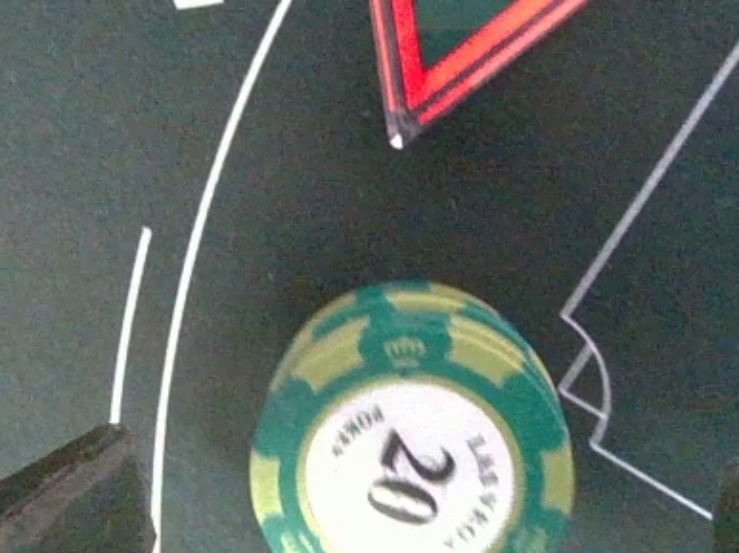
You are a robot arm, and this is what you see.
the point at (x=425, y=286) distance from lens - 104 mm.
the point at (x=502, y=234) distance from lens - 104 mm.
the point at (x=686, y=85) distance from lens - 96 mm.
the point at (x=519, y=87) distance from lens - 99 mm.
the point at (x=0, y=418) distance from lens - 117 mm.
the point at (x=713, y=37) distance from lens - 95 mm.
